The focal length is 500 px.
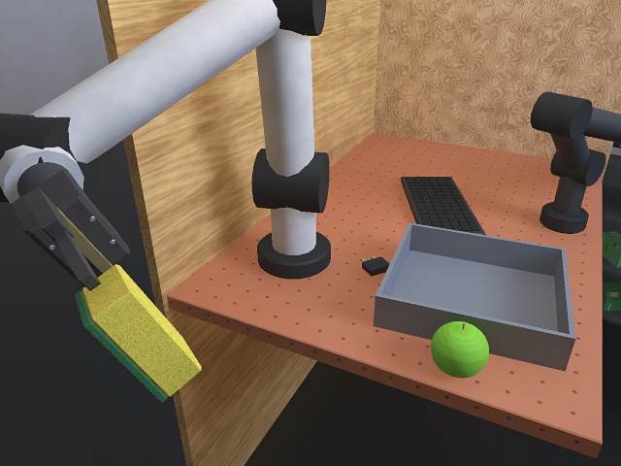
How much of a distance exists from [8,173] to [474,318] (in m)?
0.612

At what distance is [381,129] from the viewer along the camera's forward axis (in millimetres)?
1629

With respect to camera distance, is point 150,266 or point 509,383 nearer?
point 509,383

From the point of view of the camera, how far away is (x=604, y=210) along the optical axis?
1732 mm

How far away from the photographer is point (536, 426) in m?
0.632

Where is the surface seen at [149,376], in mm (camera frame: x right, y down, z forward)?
(-118, 105, 369)

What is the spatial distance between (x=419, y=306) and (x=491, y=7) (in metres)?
0.979

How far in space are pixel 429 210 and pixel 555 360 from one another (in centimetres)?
47.6

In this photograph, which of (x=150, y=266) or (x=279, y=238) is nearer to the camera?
(x=150, y=266)

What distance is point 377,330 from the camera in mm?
781

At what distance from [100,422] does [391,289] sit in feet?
3.365

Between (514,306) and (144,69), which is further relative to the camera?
(514,306)

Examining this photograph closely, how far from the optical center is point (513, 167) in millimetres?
1373

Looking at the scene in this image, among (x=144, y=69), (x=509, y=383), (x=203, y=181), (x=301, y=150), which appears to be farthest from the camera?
(x=203, y=181)

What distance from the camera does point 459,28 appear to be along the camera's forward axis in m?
1.394

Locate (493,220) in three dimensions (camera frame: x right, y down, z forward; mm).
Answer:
(400, -27, 1099)

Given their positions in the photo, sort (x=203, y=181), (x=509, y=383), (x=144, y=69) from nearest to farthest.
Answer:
1. (x=144, y=69)
2. (x=509, y=383)
3. (x=203, y=181)

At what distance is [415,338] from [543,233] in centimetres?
46.1

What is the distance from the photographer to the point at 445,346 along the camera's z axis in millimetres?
665

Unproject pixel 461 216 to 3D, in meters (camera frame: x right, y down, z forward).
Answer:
(0.326, -0.037, 1.084)

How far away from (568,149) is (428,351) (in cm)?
49.4

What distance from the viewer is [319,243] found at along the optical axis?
3.115 feet

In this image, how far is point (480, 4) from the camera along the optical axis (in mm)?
1344
